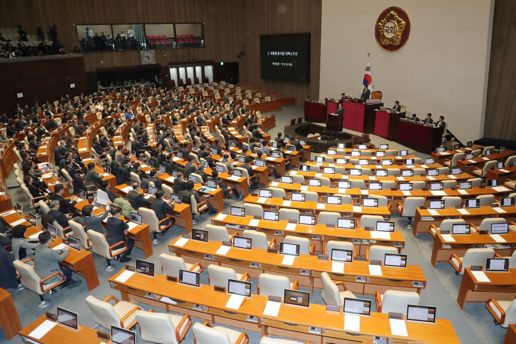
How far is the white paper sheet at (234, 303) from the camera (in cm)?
549.6
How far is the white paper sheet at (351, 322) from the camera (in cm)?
501.6
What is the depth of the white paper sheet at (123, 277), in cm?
621.5
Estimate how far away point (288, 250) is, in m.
6.80
